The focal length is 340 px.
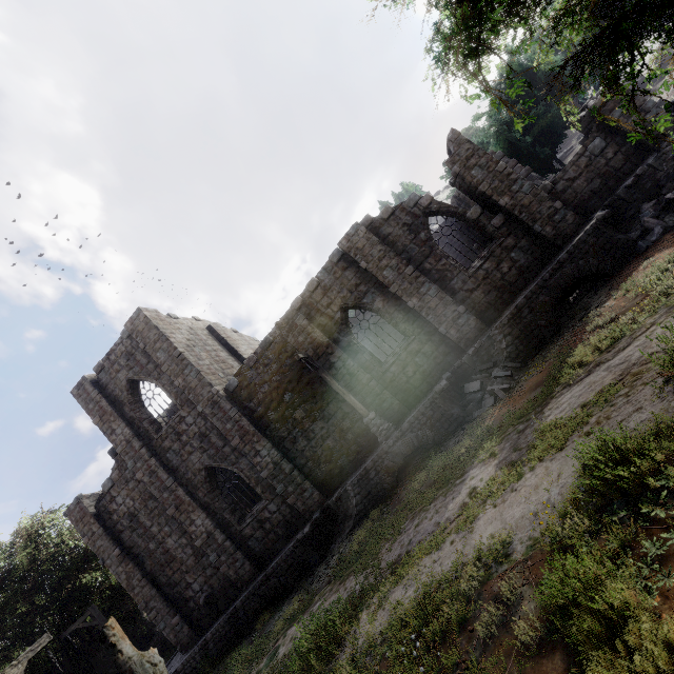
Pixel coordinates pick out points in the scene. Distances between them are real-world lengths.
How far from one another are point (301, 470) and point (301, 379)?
408 cm

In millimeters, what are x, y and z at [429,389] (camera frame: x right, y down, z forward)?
(3886, 2198, 14211)

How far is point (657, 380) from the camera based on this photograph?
5520 millimetres

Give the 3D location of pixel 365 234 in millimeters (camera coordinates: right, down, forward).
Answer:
(1245, -4413, 14484)

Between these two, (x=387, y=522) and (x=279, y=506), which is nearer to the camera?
(x=387, y=522)

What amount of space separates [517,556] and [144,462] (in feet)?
54.7

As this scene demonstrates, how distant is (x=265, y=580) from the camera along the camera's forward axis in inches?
528

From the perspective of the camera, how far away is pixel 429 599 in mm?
5992

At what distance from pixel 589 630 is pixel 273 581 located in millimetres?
12940

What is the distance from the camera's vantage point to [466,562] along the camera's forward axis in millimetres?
5930

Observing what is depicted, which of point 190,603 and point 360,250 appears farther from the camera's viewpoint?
point 190,603

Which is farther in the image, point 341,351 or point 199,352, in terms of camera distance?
point 199,352

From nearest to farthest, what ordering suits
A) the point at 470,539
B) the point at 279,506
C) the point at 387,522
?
the point at 470,539 < the point at 387,522 < the point at 279,506

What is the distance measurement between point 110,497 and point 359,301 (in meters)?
16.0

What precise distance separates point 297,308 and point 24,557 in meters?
20.9

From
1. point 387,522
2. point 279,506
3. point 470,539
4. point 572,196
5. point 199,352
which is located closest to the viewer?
point 470,539

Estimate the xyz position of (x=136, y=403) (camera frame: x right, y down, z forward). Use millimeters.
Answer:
(-10195, 3398, 17125)

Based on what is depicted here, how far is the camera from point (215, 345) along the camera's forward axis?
2033 centimetres

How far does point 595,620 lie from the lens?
3426mm

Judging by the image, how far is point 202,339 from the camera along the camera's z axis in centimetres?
1978

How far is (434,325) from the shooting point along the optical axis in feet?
45.6

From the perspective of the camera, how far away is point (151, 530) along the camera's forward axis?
1662 centimetres

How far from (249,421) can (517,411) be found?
11.1 meters
